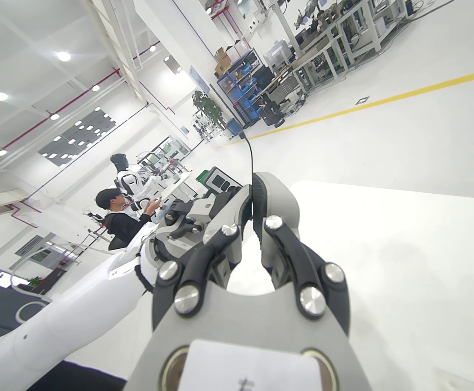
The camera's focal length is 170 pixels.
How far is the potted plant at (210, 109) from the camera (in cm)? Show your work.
Actual size ~ 121.7 cm
Edge pixels: (193, 93), (223, 121)
Size in pixels = sqrt((223 - 193)**2 + (121 - 93)**2) = 41 px
Depth = focal length * actual size / size in pixels = 170 * 121.7 / 41 = 504.6 cm
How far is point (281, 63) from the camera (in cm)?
359.8
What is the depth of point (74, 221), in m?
4.896
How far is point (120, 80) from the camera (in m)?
5.353
